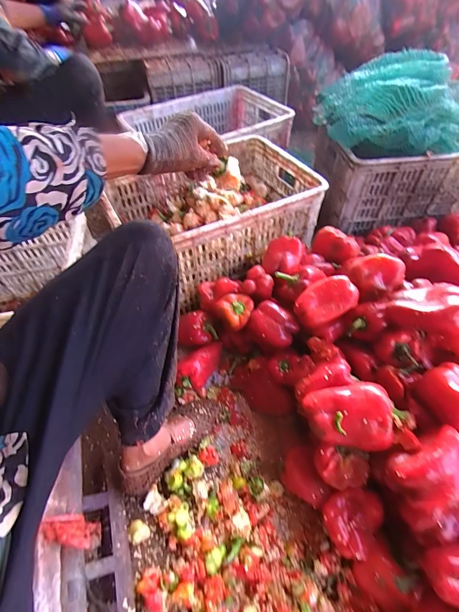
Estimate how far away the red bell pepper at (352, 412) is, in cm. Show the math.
Endpoints: (303, 412), (402, 412)
Physical size: about 16.1 cm
Size in the image = 402 - 303 = 99 px
Focal length: about 310 px
Depth = focal length * physical size / size in the image = 310 * 16.1 / 99 = 50.4 cm
